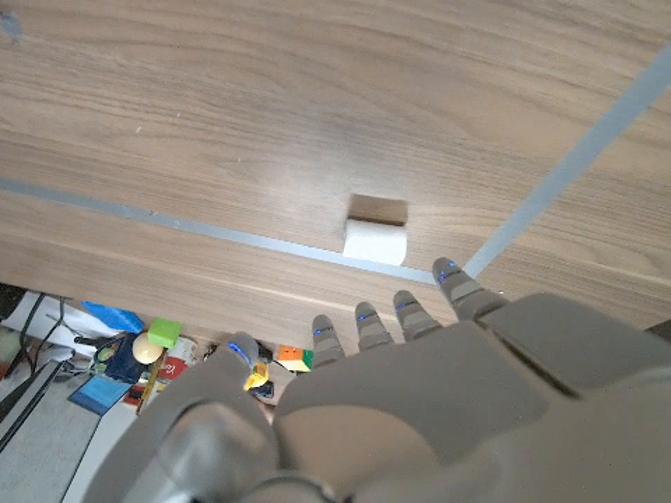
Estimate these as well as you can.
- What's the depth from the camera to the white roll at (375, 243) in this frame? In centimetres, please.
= 27.2
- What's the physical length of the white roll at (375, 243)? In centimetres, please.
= 5.3
